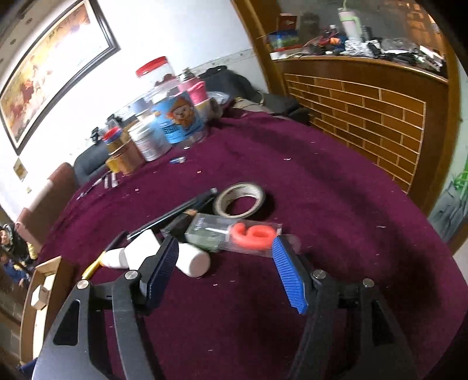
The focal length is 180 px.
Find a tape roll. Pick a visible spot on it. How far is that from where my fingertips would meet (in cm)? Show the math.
Where the fingertips would meet: pixel (227, 241), depth: about 12.9 cm
Tape roll: pixel (244, 189), depth: about 22.0 cm
Ahead = object depth - fingertip depth = 22.0 - 12.9 = 9.1 cm
Right of the fingertips: about 2.2 cm
Down from the fingertips: about -3.9 cm
Total distance = sqrt(ahead^2 + right^2 + down^2) = sqrt(9.1^2 + 2.2^2 + (-3.9)^2) = 10.1 cm
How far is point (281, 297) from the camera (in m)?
0.123
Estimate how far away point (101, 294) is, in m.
0.060
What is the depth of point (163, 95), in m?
0.340
